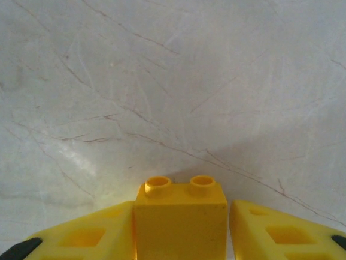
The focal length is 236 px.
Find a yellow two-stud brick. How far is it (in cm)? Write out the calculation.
Location: (181, 218)
Edges: (134, 221), (227, 221)
Apparent size = 227 - 134 = 93 px
Actual size ≈ 3.1 cm
Depth = focal length × actual size / apparent size = 236 × 3.1 / 93 = 7.9 cm
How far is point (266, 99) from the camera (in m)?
0.087
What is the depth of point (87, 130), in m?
0.088
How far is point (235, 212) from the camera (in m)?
0.083
